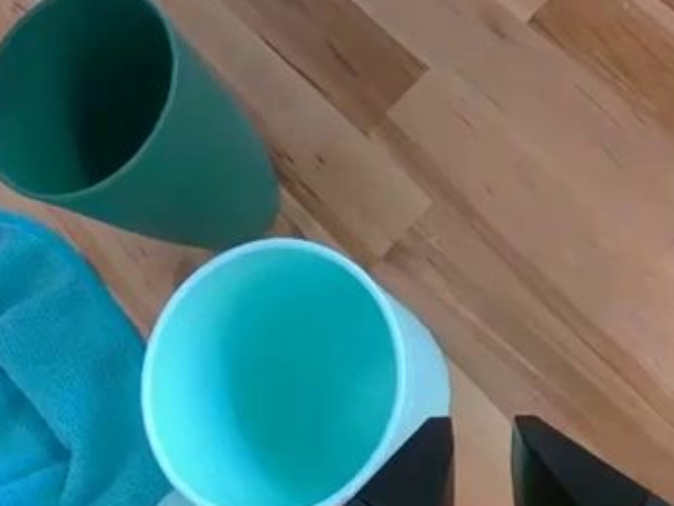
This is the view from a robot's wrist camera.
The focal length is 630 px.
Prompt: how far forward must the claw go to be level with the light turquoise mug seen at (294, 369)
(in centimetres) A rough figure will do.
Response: 15

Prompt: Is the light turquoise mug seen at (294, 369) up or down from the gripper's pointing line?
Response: down

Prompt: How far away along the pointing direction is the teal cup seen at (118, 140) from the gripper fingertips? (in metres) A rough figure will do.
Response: 0.19

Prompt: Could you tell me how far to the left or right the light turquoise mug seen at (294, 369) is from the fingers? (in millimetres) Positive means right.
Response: -68

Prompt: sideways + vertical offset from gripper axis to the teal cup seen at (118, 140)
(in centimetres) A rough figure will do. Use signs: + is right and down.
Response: (-15, -4)

